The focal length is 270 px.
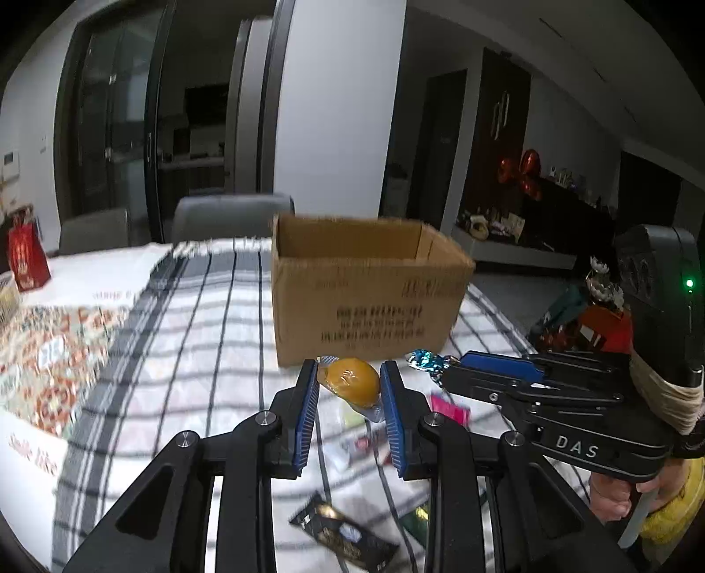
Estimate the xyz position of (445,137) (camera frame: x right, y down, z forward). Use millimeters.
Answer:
(1055, -1778, 2448)

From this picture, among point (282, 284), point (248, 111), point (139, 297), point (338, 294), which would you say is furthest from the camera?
point (248, 111)

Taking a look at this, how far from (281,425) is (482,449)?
63 millimetres

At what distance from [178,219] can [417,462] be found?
2.674ft

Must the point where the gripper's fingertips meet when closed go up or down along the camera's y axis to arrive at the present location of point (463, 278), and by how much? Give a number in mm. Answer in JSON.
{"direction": "up", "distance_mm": 60}

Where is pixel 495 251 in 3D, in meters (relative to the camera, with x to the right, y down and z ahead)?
(1.358, -0.448, 2.224)

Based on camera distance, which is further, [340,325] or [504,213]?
[504,213]

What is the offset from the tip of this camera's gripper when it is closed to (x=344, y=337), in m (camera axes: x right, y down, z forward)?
(-0.006, 0.009, 0.183)

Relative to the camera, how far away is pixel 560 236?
2516mm

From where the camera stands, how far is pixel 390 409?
0.291ft

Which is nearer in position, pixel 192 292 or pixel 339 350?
pixel 339 350

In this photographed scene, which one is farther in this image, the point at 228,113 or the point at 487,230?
the point at 487,230

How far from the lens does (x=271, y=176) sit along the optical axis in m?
1.254

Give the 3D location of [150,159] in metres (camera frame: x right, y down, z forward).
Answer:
(-1.118, -0.789, 1.068)

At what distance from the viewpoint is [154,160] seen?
3.592ft

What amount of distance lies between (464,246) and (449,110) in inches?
61.80

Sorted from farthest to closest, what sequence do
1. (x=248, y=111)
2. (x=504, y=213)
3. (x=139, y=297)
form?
(x=504, y=213), (x=248, y=111), (x=139, y=297)

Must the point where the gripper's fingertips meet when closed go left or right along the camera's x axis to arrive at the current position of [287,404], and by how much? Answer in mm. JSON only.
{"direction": "left", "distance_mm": 22}

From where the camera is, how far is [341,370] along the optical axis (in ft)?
0.393

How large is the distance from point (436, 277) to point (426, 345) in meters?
0.109

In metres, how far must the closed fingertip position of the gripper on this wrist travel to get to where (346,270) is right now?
0.146

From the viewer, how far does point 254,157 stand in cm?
125.4

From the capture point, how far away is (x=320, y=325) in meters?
0.296

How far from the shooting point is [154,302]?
15.82 inches

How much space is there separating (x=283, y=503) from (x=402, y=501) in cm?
10.9

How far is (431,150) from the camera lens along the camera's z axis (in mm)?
2769

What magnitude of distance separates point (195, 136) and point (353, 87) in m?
2.822
